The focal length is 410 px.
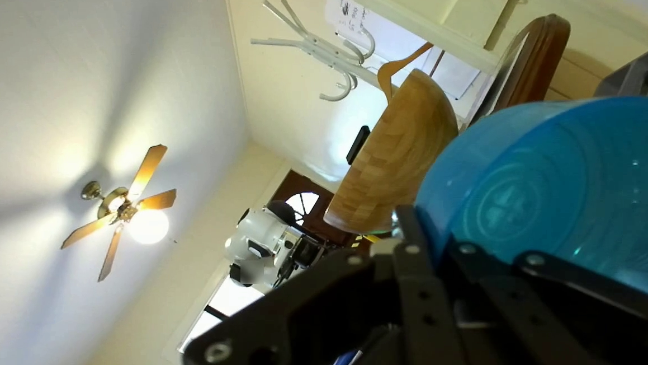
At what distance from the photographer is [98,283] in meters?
3.569

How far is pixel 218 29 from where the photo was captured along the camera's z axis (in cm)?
352.6

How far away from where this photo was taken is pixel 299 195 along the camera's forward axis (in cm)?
526.3

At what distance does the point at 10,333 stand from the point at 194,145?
1995 millimetres

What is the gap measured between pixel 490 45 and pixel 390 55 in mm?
2089

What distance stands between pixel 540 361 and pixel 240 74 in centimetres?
451.3

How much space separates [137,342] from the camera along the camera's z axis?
448.2 cm

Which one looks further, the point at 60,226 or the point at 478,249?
the point at 60,226

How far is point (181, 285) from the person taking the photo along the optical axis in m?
4.722

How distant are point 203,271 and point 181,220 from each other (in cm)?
69.0

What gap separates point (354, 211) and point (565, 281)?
47.2 cm

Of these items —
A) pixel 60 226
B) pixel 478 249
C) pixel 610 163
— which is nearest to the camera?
pixel 478 249

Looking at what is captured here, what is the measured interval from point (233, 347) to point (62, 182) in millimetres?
2972

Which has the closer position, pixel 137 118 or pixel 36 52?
pixel 36 52

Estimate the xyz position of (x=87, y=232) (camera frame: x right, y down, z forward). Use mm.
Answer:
(-1410, 300, 2507)

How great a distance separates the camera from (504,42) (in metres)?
0.823

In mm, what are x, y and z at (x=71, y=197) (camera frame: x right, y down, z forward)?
(-1646, 102, 2751)

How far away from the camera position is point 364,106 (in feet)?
11.965

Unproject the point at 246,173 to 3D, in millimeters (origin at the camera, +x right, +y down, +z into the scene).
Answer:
(-977, -109, 5259)

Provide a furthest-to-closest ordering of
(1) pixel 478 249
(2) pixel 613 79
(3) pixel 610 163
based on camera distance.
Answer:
(2) pixel 613 79, (3) pixel 610 163, (1) pixel 478 249

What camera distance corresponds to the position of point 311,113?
13.818 ft

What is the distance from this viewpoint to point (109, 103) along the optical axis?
104.82 inches

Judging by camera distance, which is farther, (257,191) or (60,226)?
(257,191)
